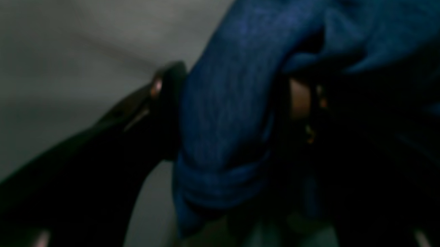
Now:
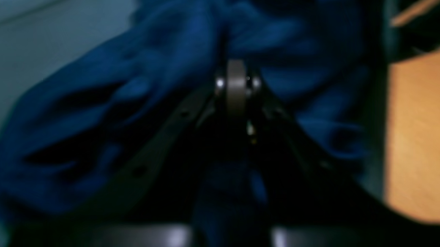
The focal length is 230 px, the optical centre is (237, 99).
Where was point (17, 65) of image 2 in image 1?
out of view
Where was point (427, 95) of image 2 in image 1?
out of view
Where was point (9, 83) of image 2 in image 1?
out of view
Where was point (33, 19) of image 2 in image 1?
out of view
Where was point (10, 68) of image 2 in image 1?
out of view
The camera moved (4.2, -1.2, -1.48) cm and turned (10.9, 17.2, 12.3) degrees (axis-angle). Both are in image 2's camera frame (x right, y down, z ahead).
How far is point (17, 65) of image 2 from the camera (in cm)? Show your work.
Same point in image 1: out of view, so can't triangulate
Depth: about 14.8 cm
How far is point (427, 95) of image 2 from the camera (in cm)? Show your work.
Same point in image 1: out of view, so can't triangulate
Depth: about 113.4 cm
